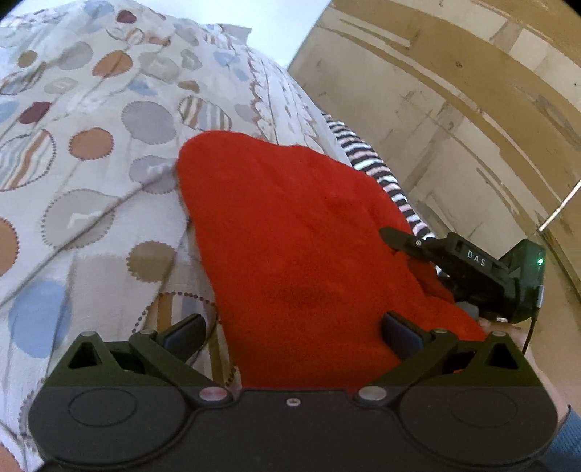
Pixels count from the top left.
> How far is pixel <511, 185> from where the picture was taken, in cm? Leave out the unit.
53.6
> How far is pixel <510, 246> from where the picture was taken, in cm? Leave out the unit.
55.4
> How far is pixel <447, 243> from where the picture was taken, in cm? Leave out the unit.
19.5
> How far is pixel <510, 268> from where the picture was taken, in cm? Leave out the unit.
22.6
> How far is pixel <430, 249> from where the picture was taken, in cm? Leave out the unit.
20.9
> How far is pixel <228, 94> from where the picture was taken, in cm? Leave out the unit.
37.8
